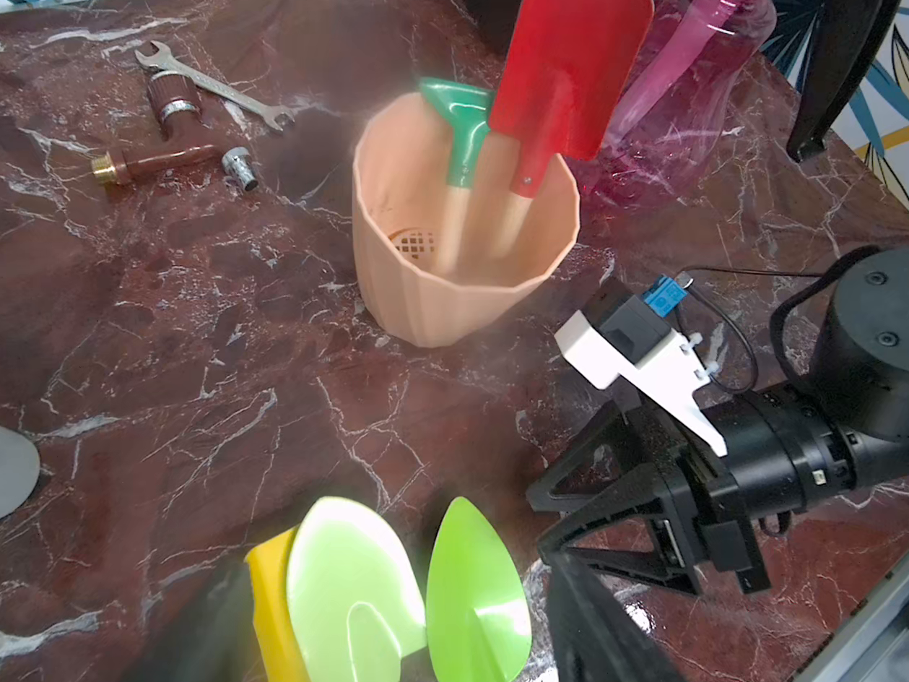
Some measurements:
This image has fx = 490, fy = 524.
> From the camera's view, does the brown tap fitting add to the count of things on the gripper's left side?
yes
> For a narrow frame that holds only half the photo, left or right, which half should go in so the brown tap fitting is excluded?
right
